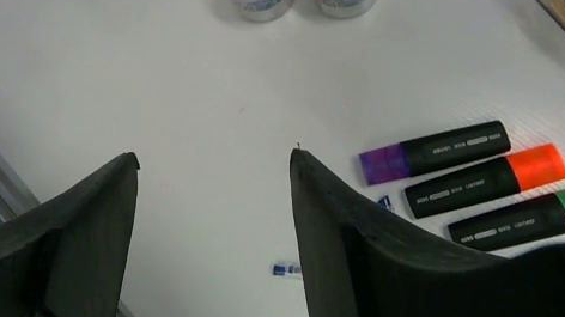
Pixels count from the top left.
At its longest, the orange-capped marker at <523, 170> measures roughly 10cm.
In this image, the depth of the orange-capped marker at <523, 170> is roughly 32cm.
